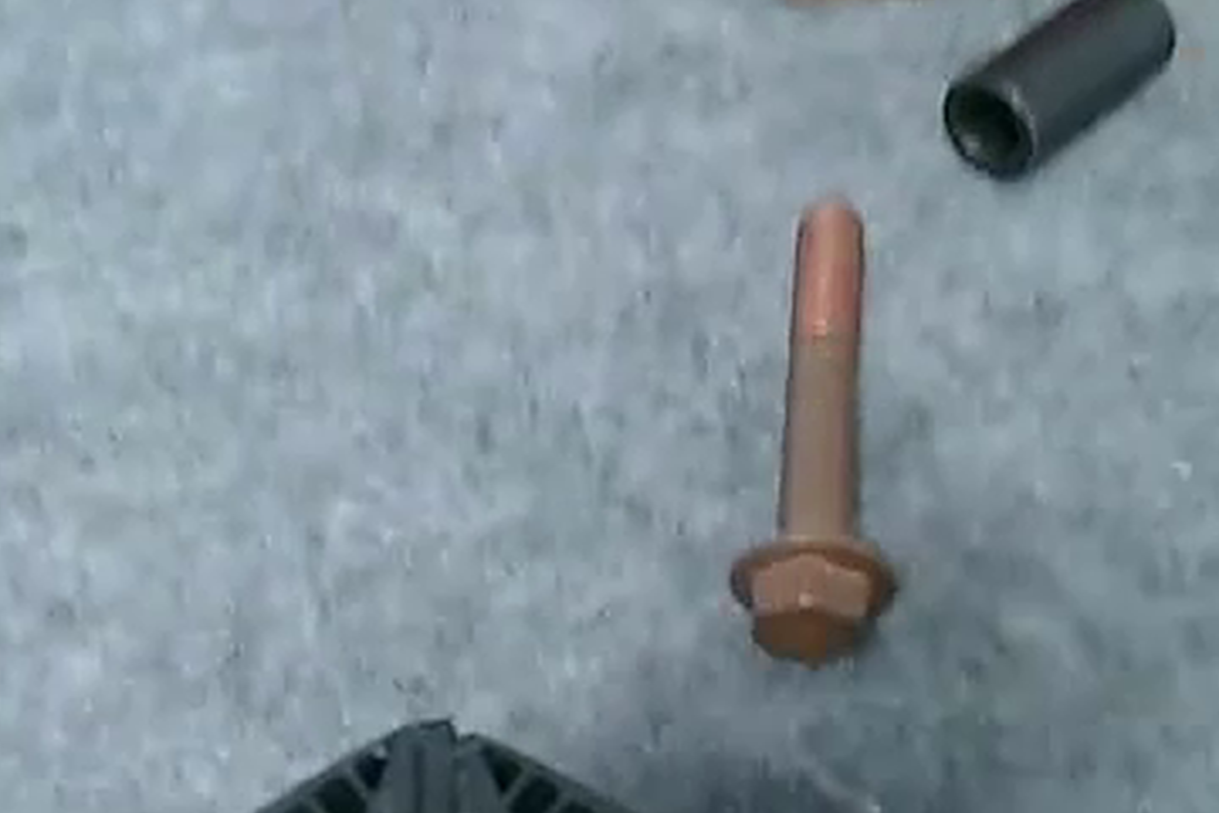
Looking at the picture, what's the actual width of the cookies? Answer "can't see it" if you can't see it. can't see it
Point to the loose copper bolt. Answer "can't see it" if you can't see it. x=817, y=438
